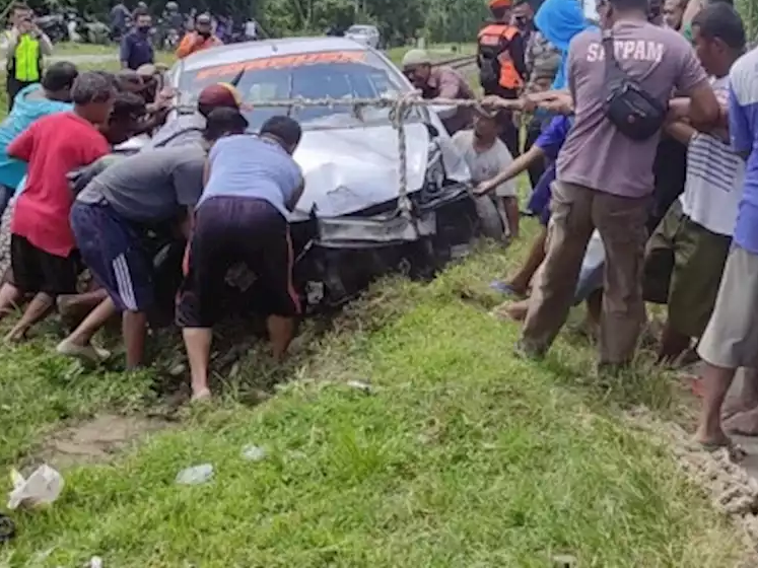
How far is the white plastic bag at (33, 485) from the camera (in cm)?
429.3
